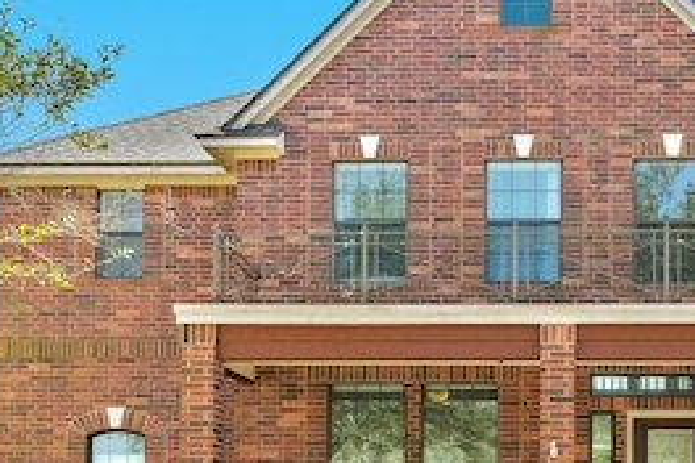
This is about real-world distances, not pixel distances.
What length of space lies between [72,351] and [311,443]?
357 centimetres

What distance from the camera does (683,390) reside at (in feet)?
63.4

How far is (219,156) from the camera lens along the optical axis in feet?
65.9

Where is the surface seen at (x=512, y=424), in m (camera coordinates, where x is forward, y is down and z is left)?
(19.52, 2.50, -2.12)

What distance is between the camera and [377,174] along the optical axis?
19743mm

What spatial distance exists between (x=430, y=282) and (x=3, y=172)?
20.1 ft

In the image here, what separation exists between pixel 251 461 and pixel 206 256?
2.86 meters

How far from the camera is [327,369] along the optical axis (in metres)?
19.9

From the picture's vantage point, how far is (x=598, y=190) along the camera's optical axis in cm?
1920

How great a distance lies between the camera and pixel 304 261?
19.7 m

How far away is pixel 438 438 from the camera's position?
1972cm

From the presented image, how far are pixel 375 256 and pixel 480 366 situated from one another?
1.98m

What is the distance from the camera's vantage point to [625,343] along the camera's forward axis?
17.5 metres

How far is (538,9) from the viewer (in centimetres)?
1962

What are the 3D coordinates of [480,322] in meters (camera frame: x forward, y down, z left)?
(17.65, 1.06, -1.55)

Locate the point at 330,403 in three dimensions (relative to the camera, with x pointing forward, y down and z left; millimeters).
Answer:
(19989, 2251, 215)

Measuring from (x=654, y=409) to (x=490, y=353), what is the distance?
3069mm

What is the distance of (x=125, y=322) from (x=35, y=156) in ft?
8.82
